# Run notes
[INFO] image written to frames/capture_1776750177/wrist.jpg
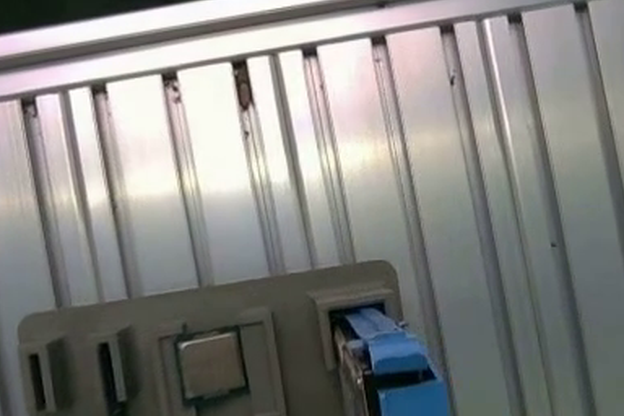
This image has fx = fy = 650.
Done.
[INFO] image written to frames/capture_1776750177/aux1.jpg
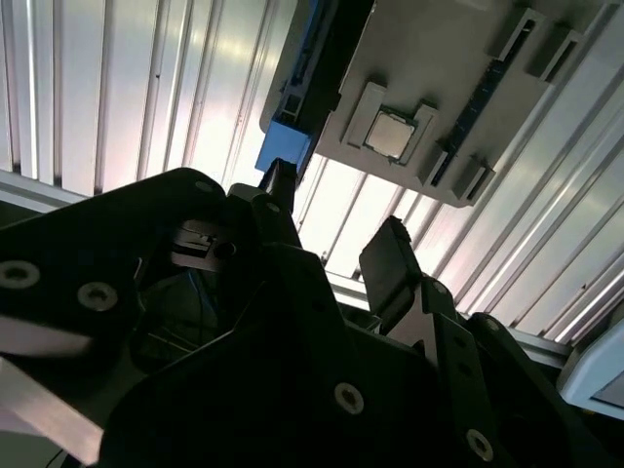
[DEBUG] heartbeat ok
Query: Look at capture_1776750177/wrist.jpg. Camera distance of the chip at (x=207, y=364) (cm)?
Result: 34.0 cm
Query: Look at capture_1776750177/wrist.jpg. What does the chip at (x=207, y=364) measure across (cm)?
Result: 3.2 cm
